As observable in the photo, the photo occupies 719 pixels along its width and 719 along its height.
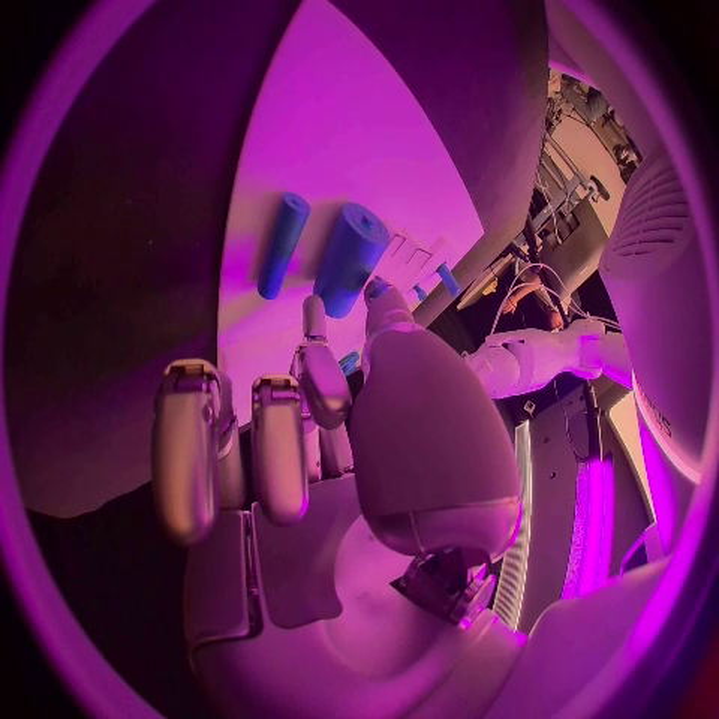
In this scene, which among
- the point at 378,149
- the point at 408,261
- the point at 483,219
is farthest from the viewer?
the point at 483,219

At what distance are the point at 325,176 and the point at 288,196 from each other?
0.024m

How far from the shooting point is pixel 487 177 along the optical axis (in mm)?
163

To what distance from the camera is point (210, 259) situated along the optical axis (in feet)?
0.277

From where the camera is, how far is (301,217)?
8.1cm

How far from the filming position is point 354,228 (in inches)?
3.90

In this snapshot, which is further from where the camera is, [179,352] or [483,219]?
[483,219]

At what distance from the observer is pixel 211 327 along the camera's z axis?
11.9 centimetres

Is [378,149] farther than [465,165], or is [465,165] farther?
[465,165]

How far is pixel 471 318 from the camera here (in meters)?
2.348

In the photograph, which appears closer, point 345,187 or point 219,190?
point 219,190

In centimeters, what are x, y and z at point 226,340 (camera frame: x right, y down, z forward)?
(-9.7, -1.1, 13.5)

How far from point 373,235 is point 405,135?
55mm

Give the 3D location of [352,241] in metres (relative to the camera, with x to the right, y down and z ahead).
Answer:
(-0.001, -0.051, 0.103)

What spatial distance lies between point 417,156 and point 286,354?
0.193 metres

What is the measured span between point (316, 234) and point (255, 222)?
0.042 m

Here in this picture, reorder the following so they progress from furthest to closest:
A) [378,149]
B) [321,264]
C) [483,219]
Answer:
[483,219]
[321,264]
[378,149]

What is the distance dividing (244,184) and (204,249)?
3.4cm

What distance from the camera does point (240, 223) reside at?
0.260ft

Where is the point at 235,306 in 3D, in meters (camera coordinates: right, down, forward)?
(-0.078, -0.028, 0.117)

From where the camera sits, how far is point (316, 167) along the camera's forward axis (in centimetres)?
8.0

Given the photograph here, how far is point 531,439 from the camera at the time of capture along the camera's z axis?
6.420ft

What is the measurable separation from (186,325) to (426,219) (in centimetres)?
20.9
